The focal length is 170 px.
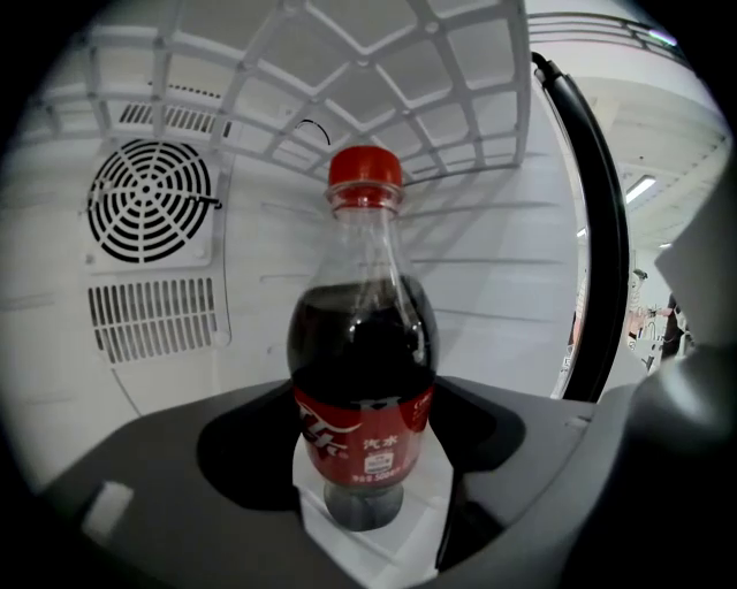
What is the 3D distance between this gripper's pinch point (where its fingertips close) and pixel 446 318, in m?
0.07

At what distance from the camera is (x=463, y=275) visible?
121 millimetres

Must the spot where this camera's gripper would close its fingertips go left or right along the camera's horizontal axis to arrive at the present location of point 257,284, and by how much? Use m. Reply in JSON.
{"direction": "left", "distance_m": 0.094}

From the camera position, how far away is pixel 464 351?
0.12m

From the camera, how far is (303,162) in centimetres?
13.3

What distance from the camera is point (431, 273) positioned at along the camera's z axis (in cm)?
13.6

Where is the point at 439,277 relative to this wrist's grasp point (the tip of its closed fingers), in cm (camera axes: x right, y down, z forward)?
(4.8, -6.6, 2.3)

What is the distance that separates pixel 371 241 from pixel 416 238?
9.8 centimetres

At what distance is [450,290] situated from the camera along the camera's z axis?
12.8 centimetres

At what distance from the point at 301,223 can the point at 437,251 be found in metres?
0.12

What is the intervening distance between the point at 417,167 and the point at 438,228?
0.06m

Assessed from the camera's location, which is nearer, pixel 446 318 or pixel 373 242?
pixel 373 242

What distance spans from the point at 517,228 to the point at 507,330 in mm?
73

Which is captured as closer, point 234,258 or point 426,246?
point 234,258

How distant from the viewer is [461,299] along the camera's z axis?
0.12 metres

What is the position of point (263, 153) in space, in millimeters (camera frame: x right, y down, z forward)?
(-85, -114, 104)

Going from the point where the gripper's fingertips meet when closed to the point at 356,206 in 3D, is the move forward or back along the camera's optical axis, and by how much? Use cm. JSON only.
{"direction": "back", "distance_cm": 5.3}

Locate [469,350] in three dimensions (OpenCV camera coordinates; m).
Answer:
(0.079, 0.045, 0.122)

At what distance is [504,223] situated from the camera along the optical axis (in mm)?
98

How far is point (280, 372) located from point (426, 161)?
224 millimetres

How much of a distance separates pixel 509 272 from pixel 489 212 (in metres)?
0.04

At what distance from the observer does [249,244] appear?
0.11 metres

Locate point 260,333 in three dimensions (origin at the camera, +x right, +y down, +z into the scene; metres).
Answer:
(-0.086, 0.031, 0.124)

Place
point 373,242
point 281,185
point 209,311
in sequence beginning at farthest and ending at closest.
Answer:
point 281,185 > point 209,311 > point 373,242

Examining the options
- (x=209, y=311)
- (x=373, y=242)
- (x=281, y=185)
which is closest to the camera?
(x=373, y=242)

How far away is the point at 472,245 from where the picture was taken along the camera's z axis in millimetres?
114
